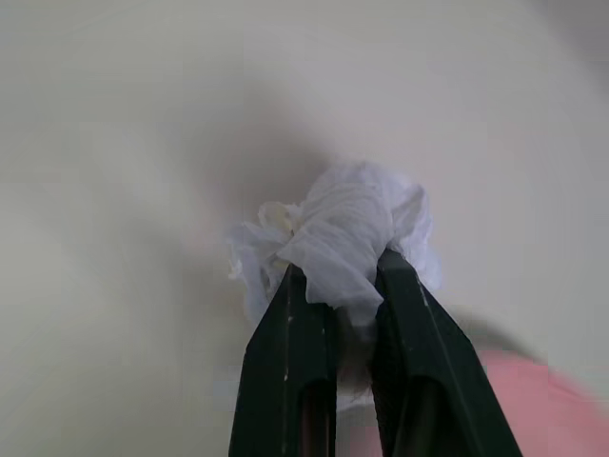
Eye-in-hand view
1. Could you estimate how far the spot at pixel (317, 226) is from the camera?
7.6 cm.
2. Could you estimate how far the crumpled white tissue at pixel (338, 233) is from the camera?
7.5 cm.
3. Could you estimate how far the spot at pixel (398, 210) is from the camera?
10.3 cm.
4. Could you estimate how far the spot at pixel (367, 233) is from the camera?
7.7 cm.
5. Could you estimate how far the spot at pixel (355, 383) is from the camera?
7.4 cm.
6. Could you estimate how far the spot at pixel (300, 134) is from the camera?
19.1 cm.
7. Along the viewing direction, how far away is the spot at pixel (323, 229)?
7.5 cm.
